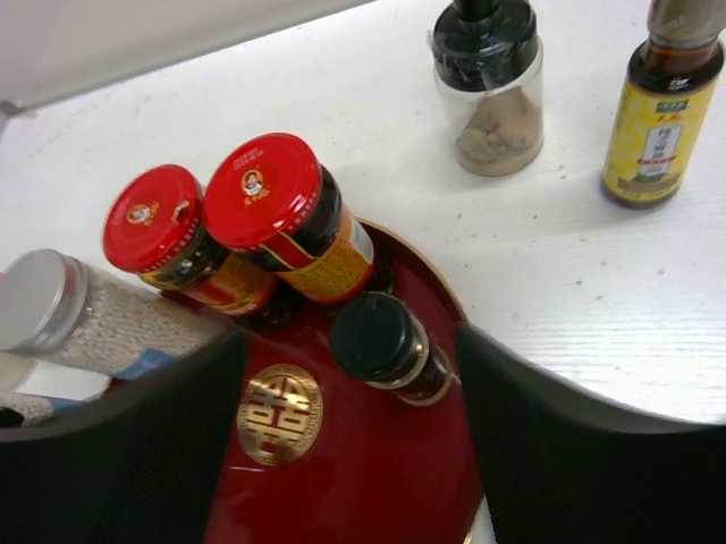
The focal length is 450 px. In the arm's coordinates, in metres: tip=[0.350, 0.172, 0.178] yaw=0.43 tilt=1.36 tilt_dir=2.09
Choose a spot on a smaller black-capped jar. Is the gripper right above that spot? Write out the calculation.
Smaller black-capped jar: at (381, 348)
Spot straight below the gripper: (399, 370)
Offset right in the image: about -0.007 m
Offset up in the image: about 0.009 m
Image right, in the arm's axes = (cos(yaw), sin(yaw)) = (cos(0.43), sin(0.43)) = (0.909, 0.417)
Image up, in the arm's axes = (-sin(yaw), cos(yaw)) = (-0.417, 0.909)
Move = offset right * image right + offset up * image up = -0.007 * (0.909, 0.417) + 0.009 * (-0.417, 0.909) = (-0.010, 0.005) m
New position = tip + move = (0.350, 0.172) + (-0.010, 0.005) = (0.340, 0.177) m
Distance to move = sqrt((-0.010)^2 + 0.005^2) = 0.011 m
Lined up (within 0.02 m)? 0.011 < 0.02, so yes
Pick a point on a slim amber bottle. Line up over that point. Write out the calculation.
Slim amber bottle: at (674, 68)
Spot straight below the gripper: (399, 370)
Offset right in the image: about 0.134 m
Offset up in the image: about 0.115 m
Image right, in the arm's axes = (cos(yaw), sin(yaw)) = (cos(0.43), sin(0.43)) = (0.909, 0.417)
Image up, in the arm's axes = (-sin(yaw), cos(yaw)) = (-0.417, 0.909)
Move = offset right * image right + offset up * image up = 0.134 * (0.909, 0.417) + 0.115 * (-0.417, 0.909) = (0.074, 0.160) m
New position = tip + move = (0.350, 0.172) + (0.074, 0.160) = (0.424, 0.332) m
Distance to move = sqrt(0.074^2 + 0.160^2) = 0.176 m
Lined up already (within 0.02 m)? 0.176 >= 0.02, so no
